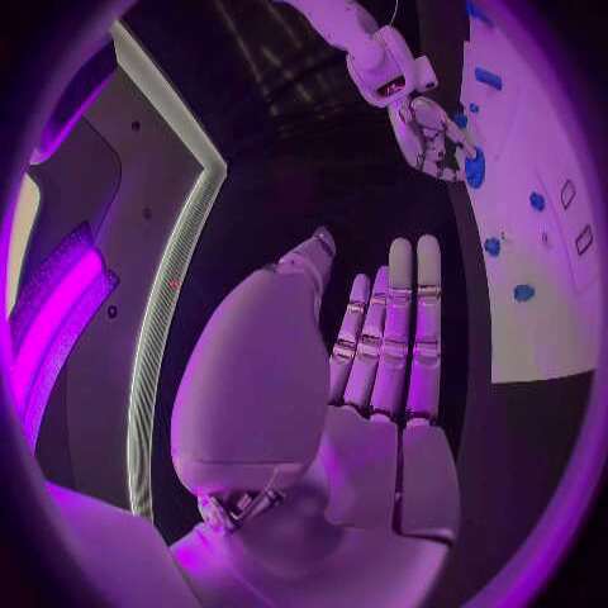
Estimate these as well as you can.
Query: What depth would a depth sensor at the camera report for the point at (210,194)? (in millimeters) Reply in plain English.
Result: Looks like 1249mm.
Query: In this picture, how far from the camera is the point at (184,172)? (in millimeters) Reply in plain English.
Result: It's roughly 1093mm from the lens.
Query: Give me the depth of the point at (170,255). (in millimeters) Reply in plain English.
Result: The depth is 1025mm.
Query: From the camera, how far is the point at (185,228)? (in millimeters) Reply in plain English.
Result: Around 1113mm.
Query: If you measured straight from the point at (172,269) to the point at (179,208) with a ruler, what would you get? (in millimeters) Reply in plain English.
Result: Approximately 435mm.
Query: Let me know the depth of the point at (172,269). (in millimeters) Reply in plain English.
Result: About 1039mm from the camera.
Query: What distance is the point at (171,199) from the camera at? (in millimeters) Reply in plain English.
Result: Roughly 1039mm.
